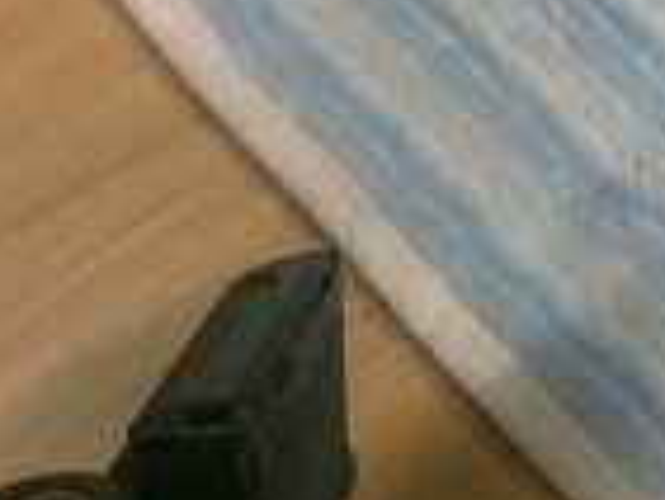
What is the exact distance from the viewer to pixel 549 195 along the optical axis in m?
0.142

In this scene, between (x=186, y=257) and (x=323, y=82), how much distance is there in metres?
0.031

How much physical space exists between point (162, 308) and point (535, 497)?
55 millimetres

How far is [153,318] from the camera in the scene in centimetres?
13.9

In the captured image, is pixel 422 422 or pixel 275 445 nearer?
pixel 275 445

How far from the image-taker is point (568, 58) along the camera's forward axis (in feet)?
0.488

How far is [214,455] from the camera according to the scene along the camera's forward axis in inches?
2.83

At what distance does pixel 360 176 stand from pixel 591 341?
0.039 metres

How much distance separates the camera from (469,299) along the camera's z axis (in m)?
0.138

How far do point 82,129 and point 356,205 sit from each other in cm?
3.9

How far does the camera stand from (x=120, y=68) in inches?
5.93

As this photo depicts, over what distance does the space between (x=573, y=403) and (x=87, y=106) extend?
0.078 m

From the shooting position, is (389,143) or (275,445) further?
(389,143)

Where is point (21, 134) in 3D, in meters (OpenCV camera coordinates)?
(-0.041, -0.015, 0.148)

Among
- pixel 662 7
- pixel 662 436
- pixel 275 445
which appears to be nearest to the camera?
pixel 275 445

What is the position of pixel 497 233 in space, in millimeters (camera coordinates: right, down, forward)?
(23, -2, 141)

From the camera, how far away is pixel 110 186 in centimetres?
14.5

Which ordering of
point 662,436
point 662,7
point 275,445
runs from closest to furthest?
point 275,445, point 662,436, point 662,7

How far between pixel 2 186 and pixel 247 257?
0.034 meters

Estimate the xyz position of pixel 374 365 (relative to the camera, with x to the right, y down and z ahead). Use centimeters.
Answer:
(0.6, 1.5, 13.6)

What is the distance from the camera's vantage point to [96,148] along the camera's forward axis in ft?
0.483

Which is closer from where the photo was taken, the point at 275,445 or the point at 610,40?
the point at 275,445

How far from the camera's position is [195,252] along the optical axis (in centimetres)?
14.2
